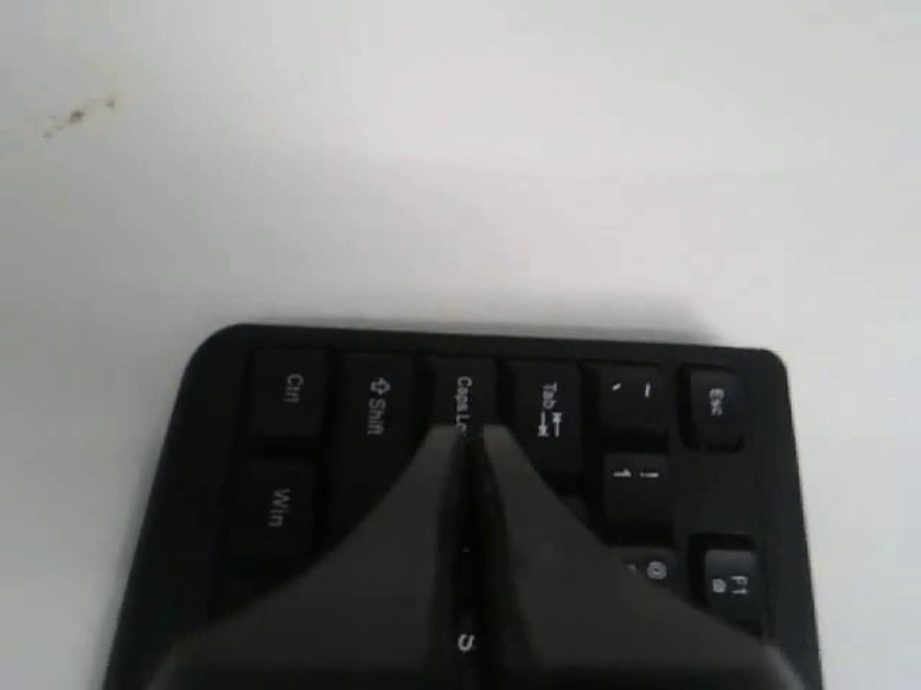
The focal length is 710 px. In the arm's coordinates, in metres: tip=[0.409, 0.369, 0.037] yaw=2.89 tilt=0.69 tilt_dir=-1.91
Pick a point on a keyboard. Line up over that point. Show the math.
Keyboard: at (664, 444)
Spot straight below the gripper: (447, 526)
Gap right in the image ≈ 0.046 m
Gap up in the image ≈ 0.017 m
Image right, in the arm's axes = (cos(yaw), sin(yaw)) = (cos(2.89), sin(2.89)) = (-0.969, 0.249)
Image up, in the arm's axes = (-sin(yaw), cos(yaw)) = (-0.249, -0.969)
Move = gap right · image right + gap up · image up = 0.046 · (-0.969, 0.249) + 0.017 · (-0.249, -0.969) = (-0.049, -0.005) m
Target = tip + move = (0.409, 0.369) + (-0.049, -0.005) = (0.360, 0.364) m
Distance to move = √((-0.049)² + (-0.005)²) = 0.049 m
Lined up before the move (within 0.02 m)? 0.049 ≥ 0.02, so no
